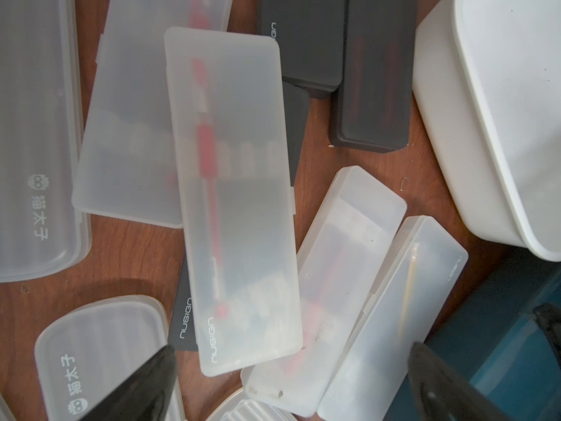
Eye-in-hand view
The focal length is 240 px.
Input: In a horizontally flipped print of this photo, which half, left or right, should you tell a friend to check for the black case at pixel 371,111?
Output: left
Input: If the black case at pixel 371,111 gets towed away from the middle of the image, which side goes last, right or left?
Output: left
